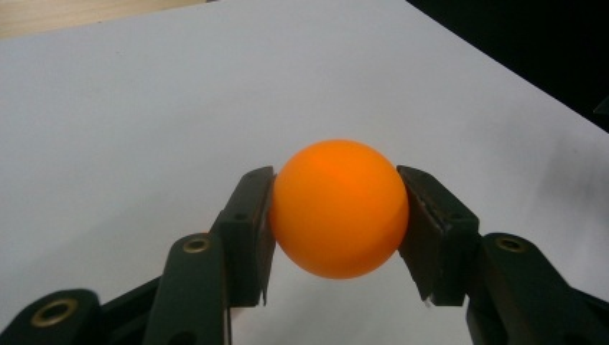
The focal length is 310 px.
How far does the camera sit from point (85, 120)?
Close to 0.220 metres.
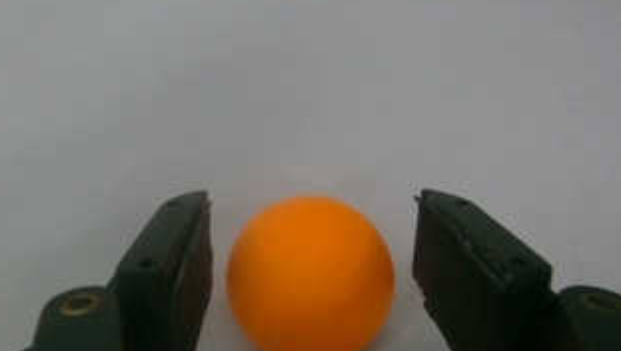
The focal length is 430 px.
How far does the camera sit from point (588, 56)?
Close to 0.180 metres.
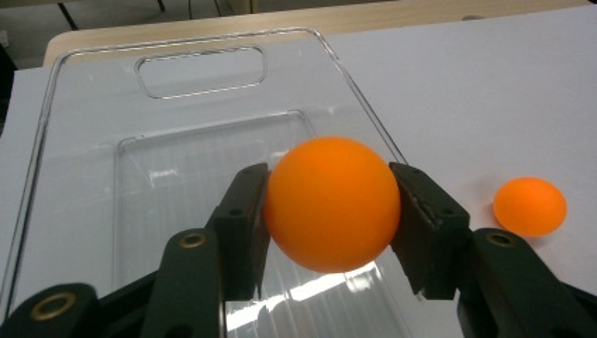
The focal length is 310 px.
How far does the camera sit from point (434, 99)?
Close to 0.297 metres.
